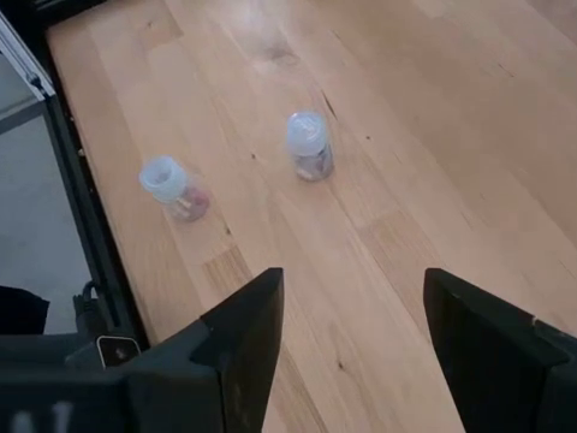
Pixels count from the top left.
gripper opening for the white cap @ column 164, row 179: 35 millimetres
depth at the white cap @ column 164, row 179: 300 millimetres
